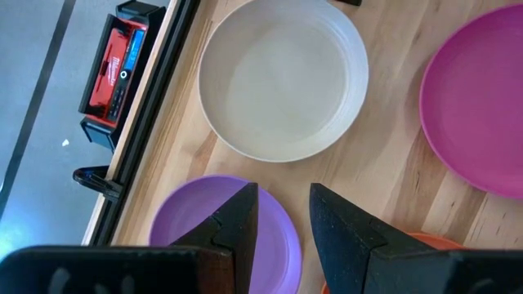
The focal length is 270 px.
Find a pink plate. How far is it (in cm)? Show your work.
Position in the image: (471, 100)
Edges: (471, 22), (471, 184)
Apparent span = 184 − 22 = 162 px
Real span ≈ 16.8 cm
Distance = focal length × real span ÷ apparent span = 270 × 16.8 ÷ 162 = 28.0 cm
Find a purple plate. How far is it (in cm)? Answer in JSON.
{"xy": [200, 196], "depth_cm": 34.0}
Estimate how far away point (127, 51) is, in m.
0.903
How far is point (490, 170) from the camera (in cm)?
28.1
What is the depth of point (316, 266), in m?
0.321
